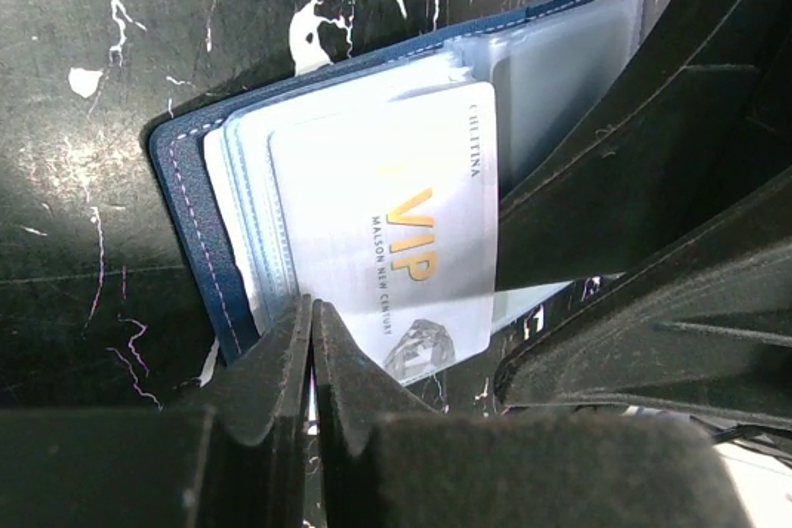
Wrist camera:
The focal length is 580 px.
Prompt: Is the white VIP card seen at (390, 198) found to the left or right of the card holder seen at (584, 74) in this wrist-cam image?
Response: left

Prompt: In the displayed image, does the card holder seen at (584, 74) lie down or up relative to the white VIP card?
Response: up

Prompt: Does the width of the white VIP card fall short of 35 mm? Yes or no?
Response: No

